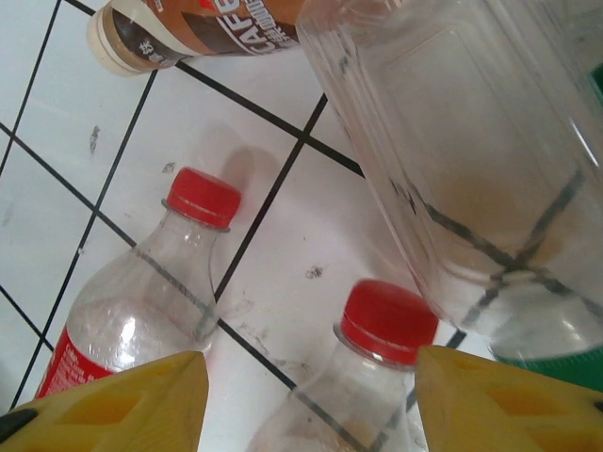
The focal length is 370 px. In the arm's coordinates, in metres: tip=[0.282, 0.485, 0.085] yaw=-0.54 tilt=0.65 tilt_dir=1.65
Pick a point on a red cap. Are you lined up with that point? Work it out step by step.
Red cap: pixel (388, 320)
Going straight down, the gripper lands at: (343, 342)
Gap right in the image ~ 0.015 m
Gap up in the image ~ 0.008 m
Image right, in the arm's axes = (cos(yaw), sin(yaw)) = (cos(-0.54), sin(-0.54)) = (0.858, -0.514)
Image up, in the arm's axes = (-sin(yaw), cos(yaw)) = (0.514, 0.858)
Move = gap right * image right + gap up * image up = 0.015 * (0.858, -0.514) + 0.008 * (0.514, 0.858) = (0.017, -0.001) m
New position = tip + move = (0.282, 0.485) + (0.017, -0.001) = (0.299, 0.484) m
Distance to move = sqrt(0.017**2 + (-0.001)**2) = 0.017 m
Lined up (within 0.02 m)? 0.017 < 0.02, so yes
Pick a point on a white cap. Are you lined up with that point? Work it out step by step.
White cap: pixel (99, 44)
Going straight down, the gripper lands at: (343, 342)
Gap right in the image ~ -0.120 m
Gap up in the image ~ 0.130 m
Image right, in the arm's axes = (cos(yaw), sin(yaw)) = (cos(-0.54), sin(-0.54)) = (0.858, -0.514)
Image up, in the arm's axes = (-sin(yaw), cos(yaw)) = (0.514, 0.858)
Move = gap right * image right + gap up * image up = -0.120 * (0.858, -0.514) + 0.130 * (0.514, 0.858) = (-0.036, 0.173) m
New position = tip + move = (0.282, 0.485) + (-0.036, 0.173) = (0.246, 0.658) m
Distance to move = sqrt((-0.036)**2 + 0.173**2) = 0.177 m
Lined up (within 0.02 m)? 0.177 >= 0.02, so no
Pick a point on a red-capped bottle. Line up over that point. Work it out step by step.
Red-capped bottle: pixel (143, 311)
Going straight down, the gripper lands at: (343, 342)
Gap right in the image ~ -0.088 m
Gap up in the image ~ 0.005 m
Image right, in the arm's axes = (cos(yaw), sin(yaw)) = (cos(-0.54), sin(-0.54)) = (0.858, -0.514)
Image up, in the arm's axes = (-sin(yaw), cos(yaw)) = (0.514, 0.858)
Move = gap right * image right + gap up * image up = -0.088 * (0.858, -0.514) + 0.005 * (0.514, 0.858) = (-0.073, 0.050) m
New position = tip + move = (0.282, 0.485) + (-0.073, 0.050) = (0.209, 0.535) m
Distance to move = sqrt((-0.073)**2 + 0.050**2) = 0.088 m
Lined up before moving (within 0.02 m)? 0.088 >= 0.02, so no
